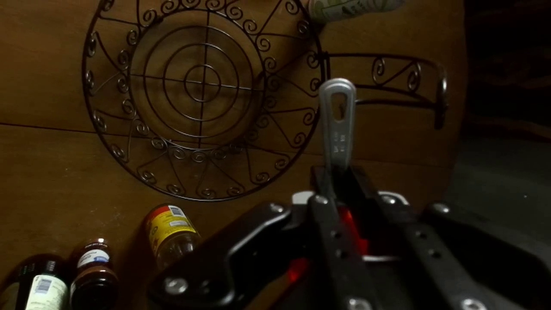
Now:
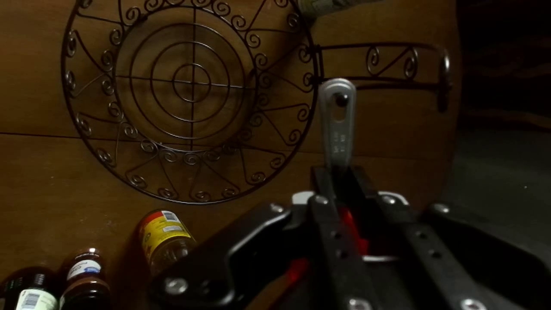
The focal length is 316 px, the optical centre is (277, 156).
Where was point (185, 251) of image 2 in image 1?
[190, 246]
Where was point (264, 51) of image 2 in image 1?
[274, 54]
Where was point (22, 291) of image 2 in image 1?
[35, 276]
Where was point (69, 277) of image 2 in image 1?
[79, 265]
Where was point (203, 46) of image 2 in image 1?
[215, 48]
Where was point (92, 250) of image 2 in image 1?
[101, 241]
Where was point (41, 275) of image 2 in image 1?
[52, 262]
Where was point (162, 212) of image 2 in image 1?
[169, 207]
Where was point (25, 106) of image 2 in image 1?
[44, 100]
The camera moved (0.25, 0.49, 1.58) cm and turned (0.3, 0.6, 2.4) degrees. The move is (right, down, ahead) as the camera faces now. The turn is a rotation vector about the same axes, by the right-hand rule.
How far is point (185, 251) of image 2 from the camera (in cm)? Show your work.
Match in image 1: (190, 246)
Lens distortion: small
Corrected for the turn = (190, 246) rotated by (-0.3, -0.6, -2.4) degrees = (190, 252)
Shift in x = 190 − 185 = 5 px, too small to triangulate
Estimated depth ≈ 38.6 cm
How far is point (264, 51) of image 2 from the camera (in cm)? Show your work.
Match in image 1: (274, 54)
Lens distortion: small
Corrected for the turn = (274, 54) rotated by (-0.3, -0.6, -2.4) degrees = (266, 56)
Shift in y = 56 − 51 = 5 px, too small to triangulate
Estimated depth ≈ 49.9 cm
